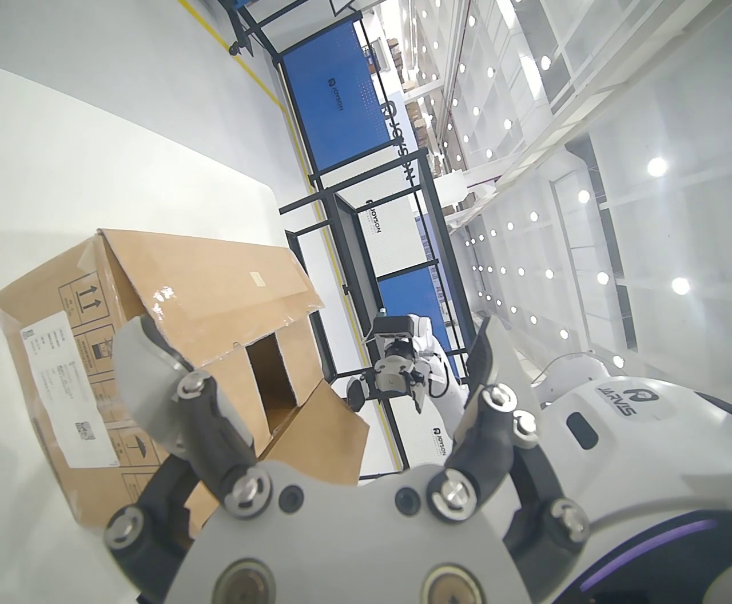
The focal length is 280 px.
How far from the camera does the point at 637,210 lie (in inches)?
146.42

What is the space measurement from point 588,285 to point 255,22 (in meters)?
6.215

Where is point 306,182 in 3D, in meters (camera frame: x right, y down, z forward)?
(-0.482, -1.364, 2.995)

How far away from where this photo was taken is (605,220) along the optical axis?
166.91 inches

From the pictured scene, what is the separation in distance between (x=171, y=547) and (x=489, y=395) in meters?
0.095

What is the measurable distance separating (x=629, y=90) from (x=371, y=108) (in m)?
3.726

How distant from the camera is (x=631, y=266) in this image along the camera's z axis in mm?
4009

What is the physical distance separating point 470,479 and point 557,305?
270.74 inches

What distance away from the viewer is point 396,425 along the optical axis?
333.2cm

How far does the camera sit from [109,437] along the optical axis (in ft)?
0.665

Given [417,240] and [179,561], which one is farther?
[417,240]

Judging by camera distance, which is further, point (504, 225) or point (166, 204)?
point (504, 225)

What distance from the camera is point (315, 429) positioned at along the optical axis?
1.272ft

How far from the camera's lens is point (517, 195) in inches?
225.26

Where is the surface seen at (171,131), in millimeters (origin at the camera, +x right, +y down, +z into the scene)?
(-874, -858, 1281)

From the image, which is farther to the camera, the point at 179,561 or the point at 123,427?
the point at 123,427

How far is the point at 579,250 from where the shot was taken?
15.706 feet
